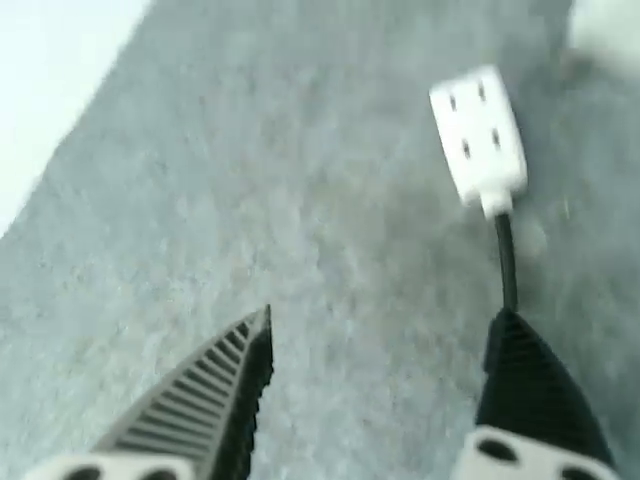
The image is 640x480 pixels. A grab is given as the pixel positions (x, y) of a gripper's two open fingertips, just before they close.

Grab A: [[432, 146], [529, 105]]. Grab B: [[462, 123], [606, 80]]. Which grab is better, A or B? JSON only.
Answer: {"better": "A", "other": "finger_hits_object"}

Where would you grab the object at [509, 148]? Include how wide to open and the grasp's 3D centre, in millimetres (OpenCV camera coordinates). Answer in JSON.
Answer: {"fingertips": [[438, 207], [561, 166]], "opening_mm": 50, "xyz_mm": [75, -22, 190]}

